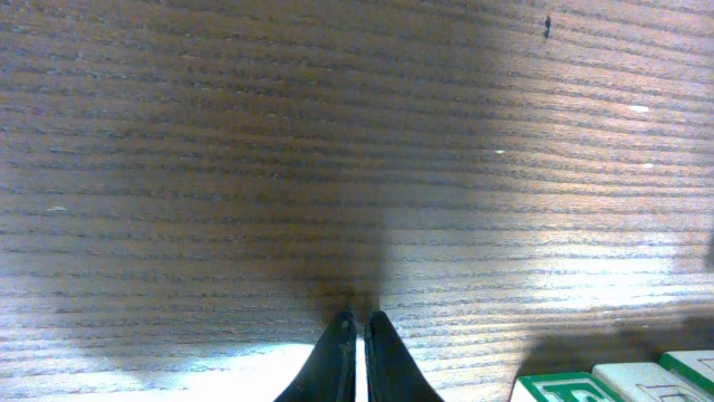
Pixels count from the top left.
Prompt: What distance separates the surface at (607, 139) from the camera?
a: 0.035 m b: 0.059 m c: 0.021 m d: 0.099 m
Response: d: 0.099 m

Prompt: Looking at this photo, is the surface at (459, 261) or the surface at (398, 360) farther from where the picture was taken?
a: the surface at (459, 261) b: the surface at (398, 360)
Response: a: the surface at (459, 261)

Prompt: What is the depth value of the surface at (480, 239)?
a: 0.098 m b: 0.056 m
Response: a: 0.098 m

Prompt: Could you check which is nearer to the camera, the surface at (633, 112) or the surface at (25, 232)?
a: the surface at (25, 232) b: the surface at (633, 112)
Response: a: the surface at (25, 232)

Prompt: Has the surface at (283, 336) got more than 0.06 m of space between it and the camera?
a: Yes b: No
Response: a: Yes

